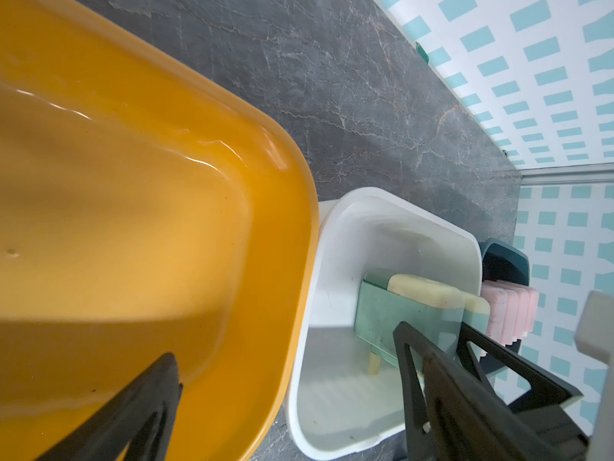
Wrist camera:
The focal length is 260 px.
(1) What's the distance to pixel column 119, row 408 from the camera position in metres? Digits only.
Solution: 0.069
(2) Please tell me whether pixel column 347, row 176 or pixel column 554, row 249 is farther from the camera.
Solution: pixel column 554, row 249
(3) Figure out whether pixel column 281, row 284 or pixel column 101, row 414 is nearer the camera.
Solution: pixel column 101, row 414
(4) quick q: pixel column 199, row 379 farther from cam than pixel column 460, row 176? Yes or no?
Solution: No.
